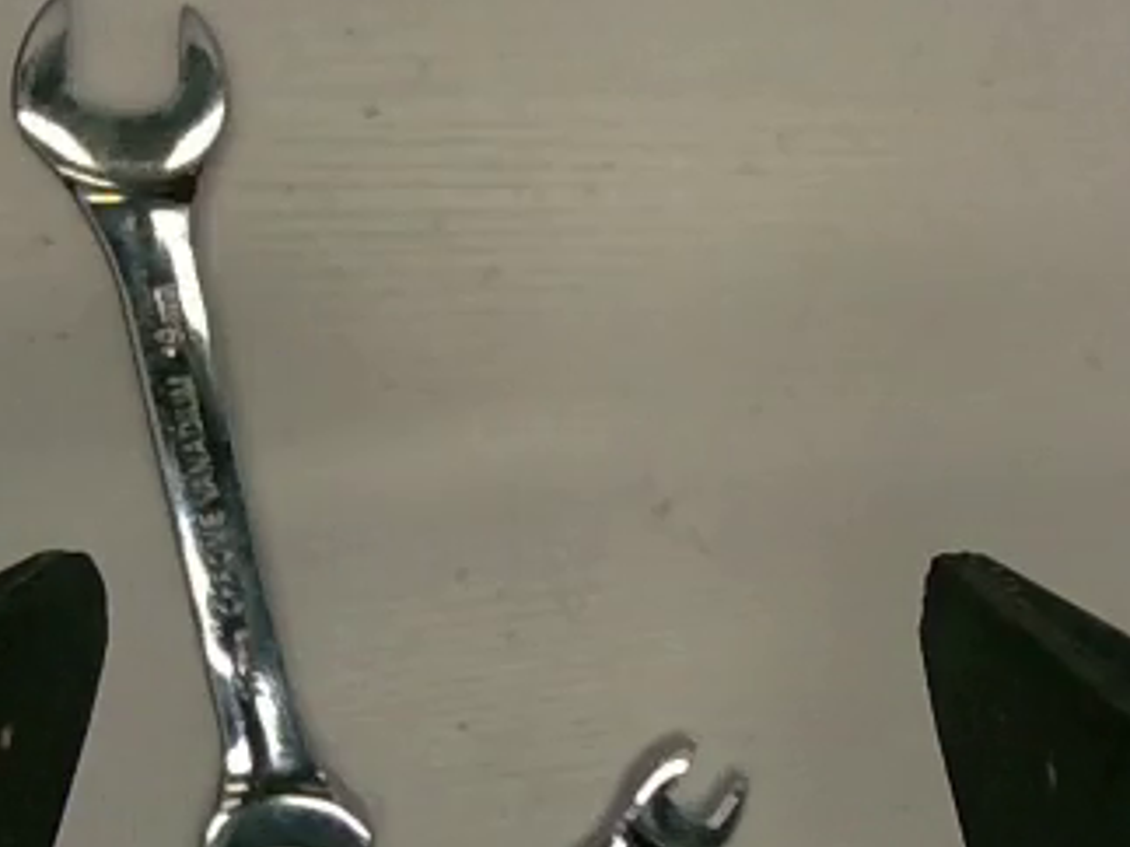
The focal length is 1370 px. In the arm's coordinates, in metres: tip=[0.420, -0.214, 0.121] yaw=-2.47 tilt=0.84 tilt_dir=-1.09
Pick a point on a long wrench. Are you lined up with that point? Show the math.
Long wrench: pixel (194, 467)
Going straight down, the gripper lands at: (403, 475)
Error right in the picture ~ -0.040 m
Error up in the picture ~ 0.003 m
Picture right, in the arm's axes = (cos(yaw), sin(yaw)) = (cos(-2.47), sin(-2.47)) = (-0.783, -0.622)
Picture up, in the arm's axes = (-sin(yaw), cos(yaw)) = (0.622, -0.783)
Move = error right * picture right + error up * picture up = -0.040 * (-0.783, -0.622) + 0.003 * (0.622, -0.783) = (0.033, 0.023) m
Goal = tip + move = (0.420, -0.214) + (0.033, 0.023) = (0.453, -0.191) m
Length of the move = sqrt(0.033**2 + 0.023**2) = 0.040 m
Lined up (within 0.02 m)? 0.040 >= 0.02, so no
